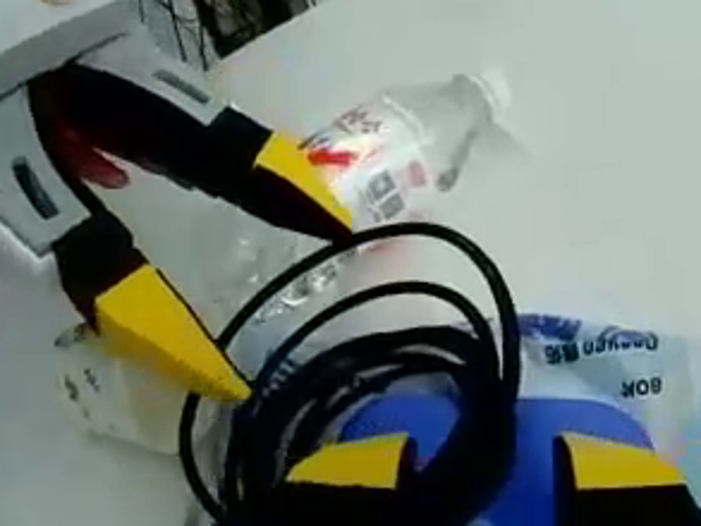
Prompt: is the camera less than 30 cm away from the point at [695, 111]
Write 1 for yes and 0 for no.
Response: 1

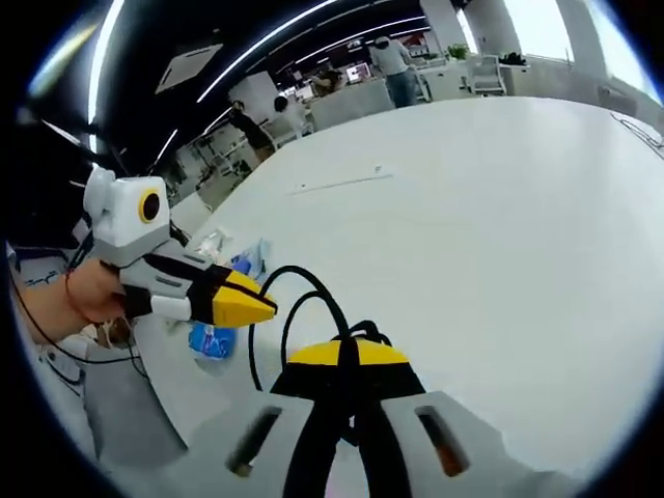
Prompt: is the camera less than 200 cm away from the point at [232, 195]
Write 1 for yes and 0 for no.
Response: 1

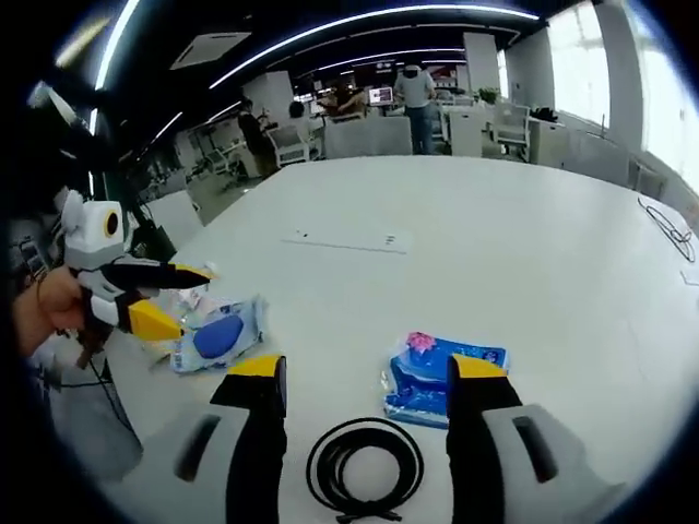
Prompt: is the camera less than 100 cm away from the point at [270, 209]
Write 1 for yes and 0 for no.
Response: 1

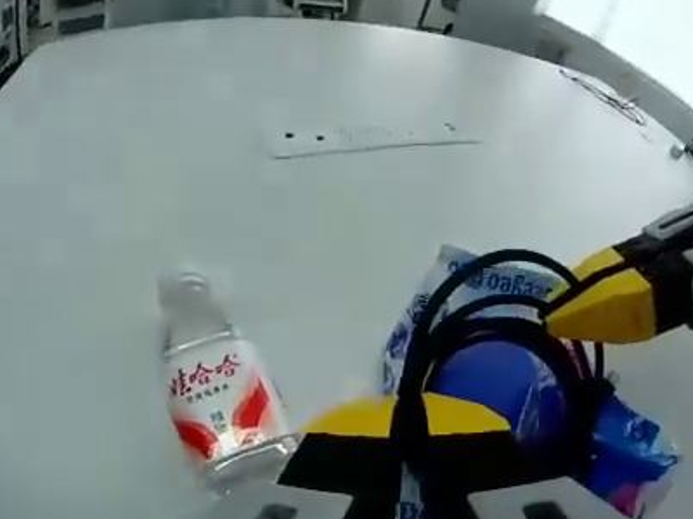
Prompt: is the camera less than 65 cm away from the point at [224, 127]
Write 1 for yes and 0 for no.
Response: 1

